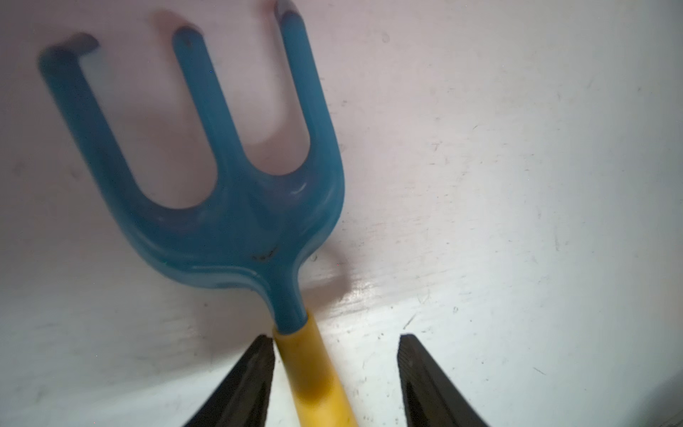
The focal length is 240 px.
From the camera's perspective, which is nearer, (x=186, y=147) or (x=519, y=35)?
(x=186, y=147)

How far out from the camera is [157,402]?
0.321ft

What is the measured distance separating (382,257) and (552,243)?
12.7 centimetres

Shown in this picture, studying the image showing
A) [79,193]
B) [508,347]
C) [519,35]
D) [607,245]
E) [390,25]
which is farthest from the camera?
[607,245]

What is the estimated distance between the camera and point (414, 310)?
5.17 inches

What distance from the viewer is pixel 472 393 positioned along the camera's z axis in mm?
155

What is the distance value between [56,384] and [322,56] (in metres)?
0.150

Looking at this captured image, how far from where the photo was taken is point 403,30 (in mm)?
106

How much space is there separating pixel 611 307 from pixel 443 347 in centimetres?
16.8

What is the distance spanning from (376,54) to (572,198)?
161 millimetres

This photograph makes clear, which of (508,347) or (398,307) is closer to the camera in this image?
(398,307)

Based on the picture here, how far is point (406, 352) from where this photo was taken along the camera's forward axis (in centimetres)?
9.1

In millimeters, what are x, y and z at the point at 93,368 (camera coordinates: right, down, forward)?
(-90, 55, 88)

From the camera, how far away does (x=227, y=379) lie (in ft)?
0.227

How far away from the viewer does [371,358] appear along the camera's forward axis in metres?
0.129

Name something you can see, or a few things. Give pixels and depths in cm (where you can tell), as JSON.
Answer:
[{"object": "blue fork", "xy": [229, 228]}, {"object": "tabletop", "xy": [517, 222], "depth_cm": 14.5}]

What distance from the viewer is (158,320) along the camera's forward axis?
0.093m

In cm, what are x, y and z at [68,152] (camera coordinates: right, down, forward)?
(-8.6, -1.7, 7.7)
